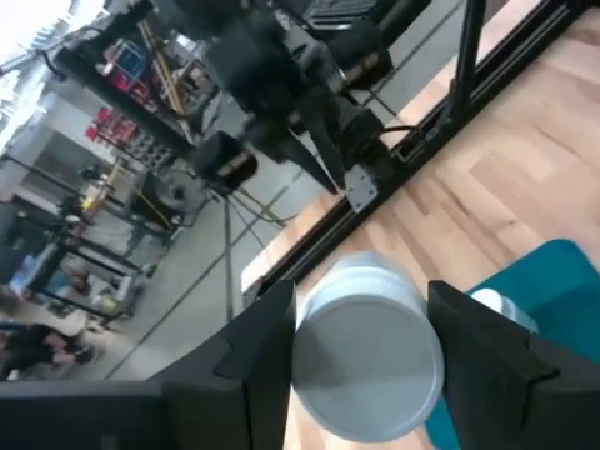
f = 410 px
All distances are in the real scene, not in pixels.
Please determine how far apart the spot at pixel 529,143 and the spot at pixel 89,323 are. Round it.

4.49 meters

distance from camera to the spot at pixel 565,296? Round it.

0.37 meters

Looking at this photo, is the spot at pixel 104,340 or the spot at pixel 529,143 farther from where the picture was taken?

The spot at pixel 104,340

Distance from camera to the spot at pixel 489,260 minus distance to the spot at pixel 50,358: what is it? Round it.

-3.44 meters

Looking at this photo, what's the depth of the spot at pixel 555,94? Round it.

0.51 meters

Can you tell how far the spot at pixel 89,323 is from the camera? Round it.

4.15 meters

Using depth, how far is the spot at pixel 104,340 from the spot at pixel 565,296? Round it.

4.60 meters

